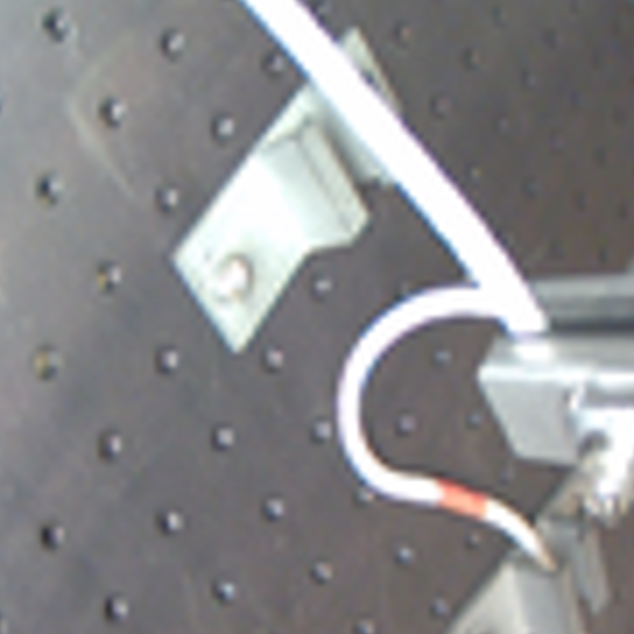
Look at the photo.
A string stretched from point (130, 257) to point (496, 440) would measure 16 centimeters.
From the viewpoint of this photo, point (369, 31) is 26 centimeters away.
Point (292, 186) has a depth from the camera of 22 centimeters.
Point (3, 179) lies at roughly 19 centimeters from the camera.
